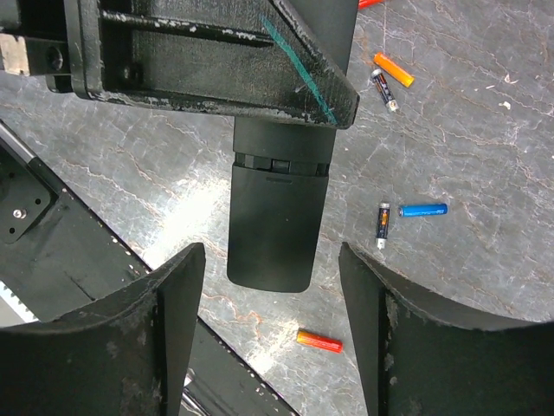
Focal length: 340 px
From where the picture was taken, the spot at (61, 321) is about 7 cm away.
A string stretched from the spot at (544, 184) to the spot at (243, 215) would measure 32 cm.
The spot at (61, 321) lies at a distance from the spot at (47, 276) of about 33 cm.
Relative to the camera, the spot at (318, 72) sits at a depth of 11 cm.
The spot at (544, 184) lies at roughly 31 cm from the camera.
